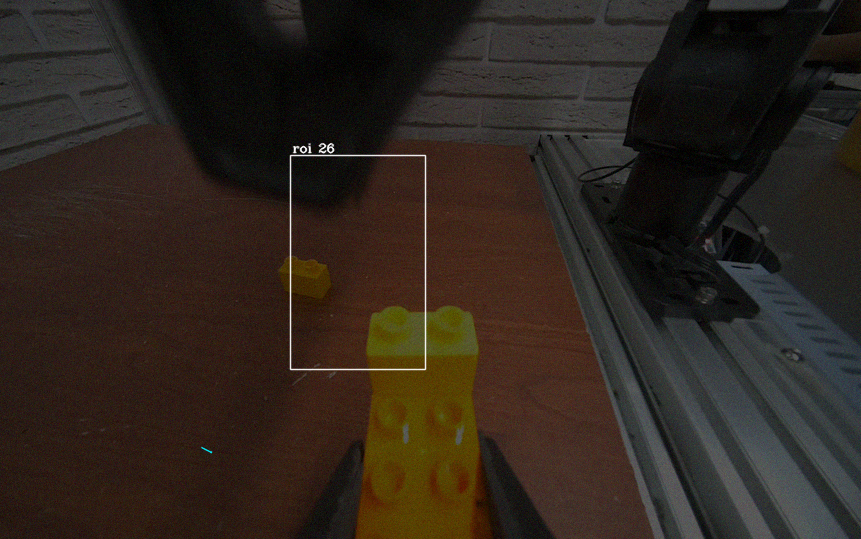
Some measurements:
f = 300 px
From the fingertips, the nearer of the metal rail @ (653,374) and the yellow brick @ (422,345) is the yellow brick.
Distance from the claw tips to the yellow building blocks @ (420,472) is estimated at 0.017 m.
